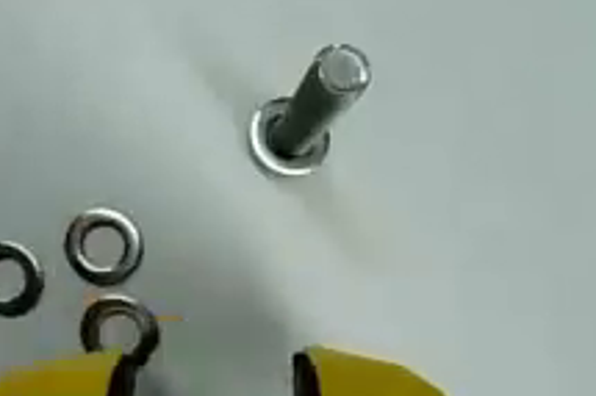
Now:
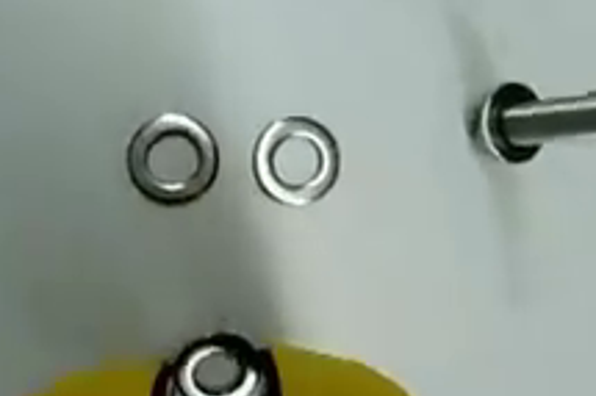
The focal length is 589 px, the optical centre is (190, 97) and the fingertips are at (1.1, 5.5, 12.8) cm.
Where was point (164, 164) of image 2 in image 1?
[2, 282]
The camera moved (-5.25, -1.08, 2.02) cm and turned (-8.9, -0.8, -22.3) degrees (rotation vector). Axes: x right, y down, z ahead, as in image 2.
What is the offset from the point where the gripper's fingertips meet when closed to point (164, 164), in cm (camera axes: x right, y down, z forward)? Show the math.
In image 1: (2, 282)
Lens distortion: too large to triangulate
Depth by eye ≈ 12.5 cm
Right of the camera = (x - centre x) × depth / focal length = (164 - 190) × 12.5 / 589 = -0.6 cm
Down from the camera = (y - centre y) × depth / focal length = (164 - 97) × 12.5 / 589 = 1.4 cm
From the fingertips = (right, down, depth) - fingertips = (-0.6, 1.4, 12.5) - (1.1, 5.5, 12.8) = (-1.7, -4.1, -0.3) cm
Between the fingers? no
